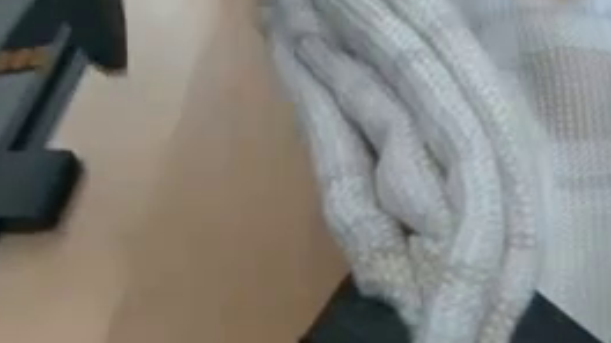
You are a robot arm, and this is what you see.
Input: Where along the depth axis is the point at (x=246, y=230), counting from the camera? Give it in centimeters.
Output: 18.3 centimeters
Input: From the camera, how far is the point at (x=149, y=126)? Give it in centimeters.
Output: 22.6 centimeters
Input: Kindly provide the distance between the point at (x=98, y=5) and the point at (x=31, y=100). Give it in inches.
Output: 4.8 inches
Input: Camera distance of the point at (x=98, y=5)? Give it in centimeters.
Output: 14.7 centimeters
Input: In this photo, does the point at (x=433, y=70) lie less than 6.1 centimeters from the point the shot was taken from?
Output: no
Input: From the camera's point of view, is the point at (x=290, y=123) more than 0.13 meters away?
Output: yes
